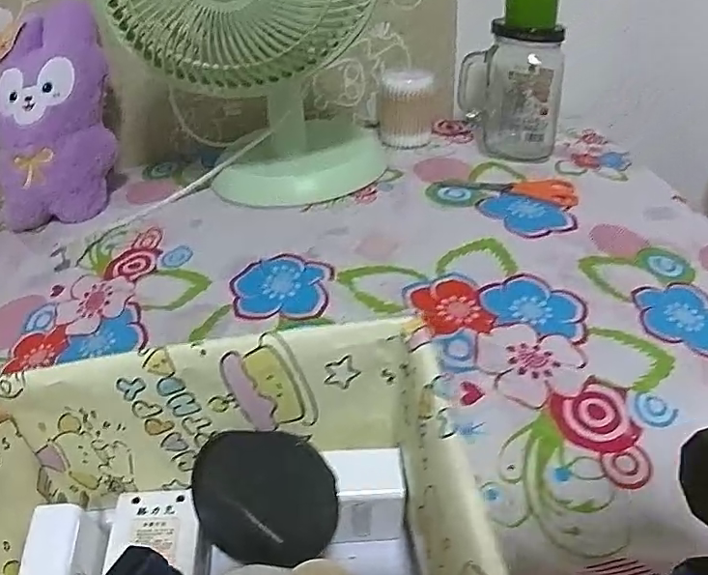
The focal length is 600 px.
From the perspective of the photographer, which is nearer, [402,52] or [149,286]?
[149,286]

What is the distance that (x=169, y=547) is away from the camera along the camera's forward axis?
226 mm

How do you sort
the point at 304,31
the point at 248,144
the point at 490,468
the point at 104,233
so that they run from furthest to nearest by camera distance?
the point at 248,144 > the point at 104,233 > the point at 304,31 > the point at 490,468

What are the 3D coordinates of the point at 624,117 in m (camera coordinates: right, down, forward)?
(0.359, -0.244, 0.731)

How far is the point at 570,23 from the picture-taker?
64.7 cm

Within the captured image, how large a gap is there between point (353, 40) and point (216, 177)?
7.94 inches

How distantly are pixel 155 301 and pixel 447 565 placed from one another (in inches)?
12.29

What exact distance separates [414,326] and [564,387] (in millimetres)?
145

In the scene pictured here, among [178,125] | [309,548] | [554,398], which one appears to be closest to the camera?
[309,548]

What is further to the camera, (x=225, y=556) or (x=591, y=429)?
(x=591, y=429)

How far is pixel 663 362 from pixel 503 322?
0.108 metres

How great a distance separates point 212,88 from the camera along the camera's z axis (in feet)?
1.482

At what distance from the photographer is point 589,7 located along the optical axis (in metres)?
0.637

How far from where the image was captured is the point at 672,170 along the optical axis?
0.793 meters

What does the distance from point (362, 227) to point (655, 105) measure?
0.517 meters

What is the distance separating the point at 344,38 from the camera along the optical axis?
432mm

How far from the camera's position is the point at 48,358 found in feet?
1.253

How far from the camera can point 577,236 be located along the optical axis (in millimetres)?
459

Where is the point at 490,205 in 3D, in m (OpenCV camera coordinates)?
(0.117, -0.073, 0.505)

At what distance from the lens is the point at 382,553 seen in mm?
239

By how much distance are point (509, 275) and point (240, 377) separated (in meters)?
0.248

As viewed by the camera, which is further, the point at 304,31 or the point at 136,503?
the point at 304,31

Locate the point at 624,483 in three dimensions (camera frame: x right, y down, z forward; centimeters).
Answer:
(13.7, 9.7, 26.7)
